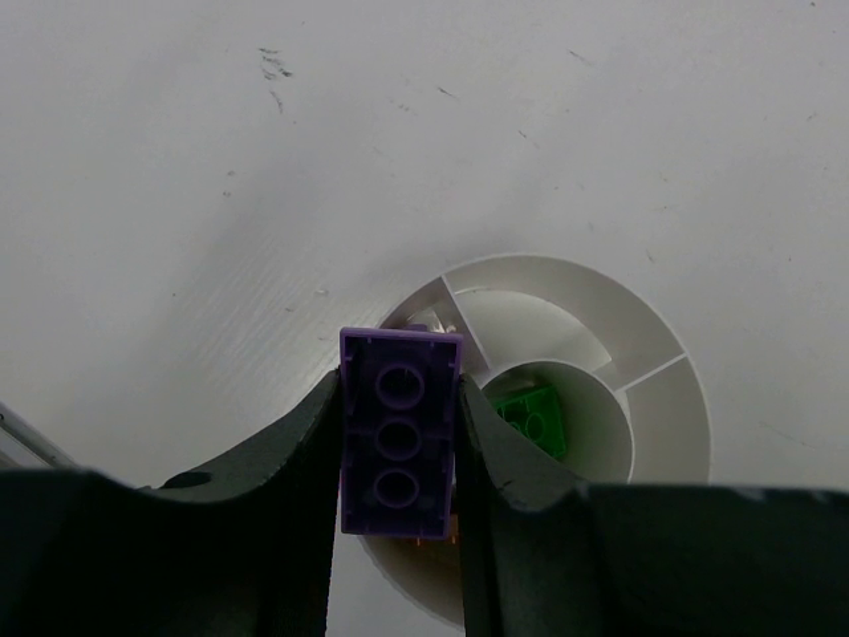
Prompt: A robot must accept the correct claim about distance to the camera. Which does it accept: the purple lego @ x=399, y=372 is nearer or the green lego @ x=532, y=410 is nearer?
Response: The purple lego is nearer.

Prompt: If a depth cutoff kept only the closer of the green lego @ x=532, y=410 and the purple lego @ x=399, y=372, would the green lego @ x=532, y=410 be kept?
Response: No.

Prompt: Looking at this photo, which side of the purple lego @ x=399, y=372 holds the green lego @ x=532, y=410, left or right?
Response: Right.

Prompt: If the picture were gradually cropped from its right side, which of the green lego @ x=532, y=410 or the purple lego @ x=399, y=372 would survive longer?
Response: The purple lego.

